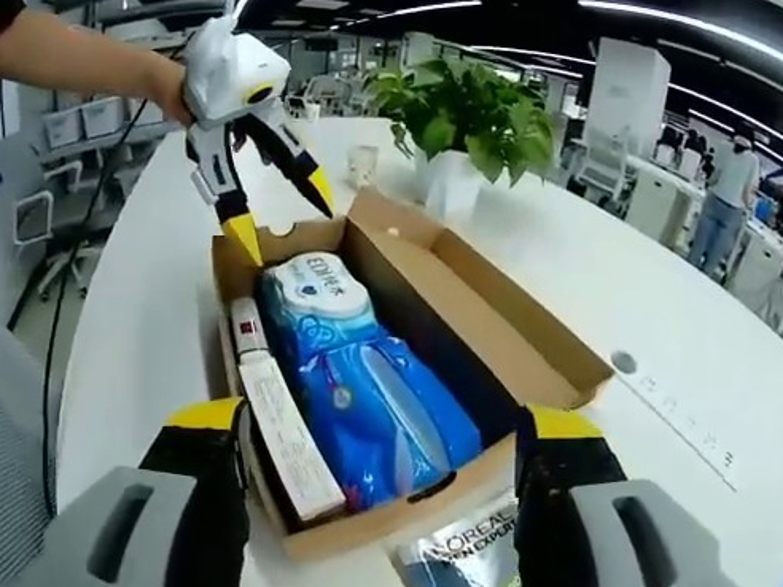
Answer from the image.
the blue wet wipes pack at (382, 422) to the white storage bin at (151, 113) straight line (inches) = 91.3
